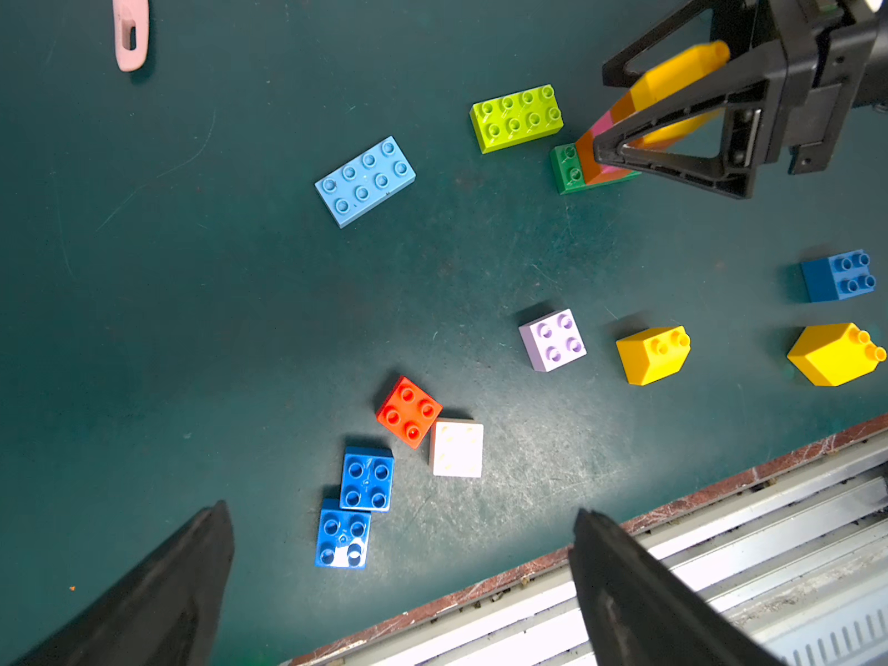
Q1. If the lilac brick located at x=551, y=340 is pushed straight away from the light-blue brick located at x=364, y=181, which way does the lilac brick located at x=551, y=340 slide in the image, left or right?
A1. right

Q2. For the dark-green brick located at x=567, y=167 to have a larger x coordinate than the red brick located at x=409, y=412, which way must the x-axis increase across the image: left or right?
A2. right

Q3. Tracing a straight line with your finger from the light-blue brick located at x=364, y=181 toward the lime brick located at x=515, y=118, do you move left or right?
A3. right

